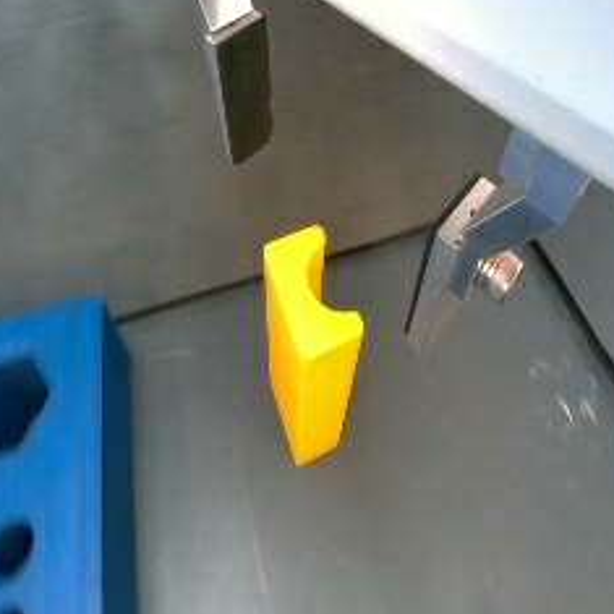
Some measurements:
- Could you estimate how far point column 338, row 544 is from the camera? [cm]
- 22.6 centimetres.
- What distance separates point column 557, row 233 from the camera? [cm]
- 30.6 centimetres.
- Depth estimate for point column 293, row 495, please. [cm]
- 23.7 centimetres.
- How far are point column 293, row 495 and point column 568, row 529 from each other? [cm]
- 15.9 centimetres.
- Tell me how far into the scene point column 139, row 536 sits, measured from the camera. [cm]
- 22.4 centimetres.
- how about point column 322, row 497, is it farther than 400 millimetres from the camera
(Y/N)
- N.
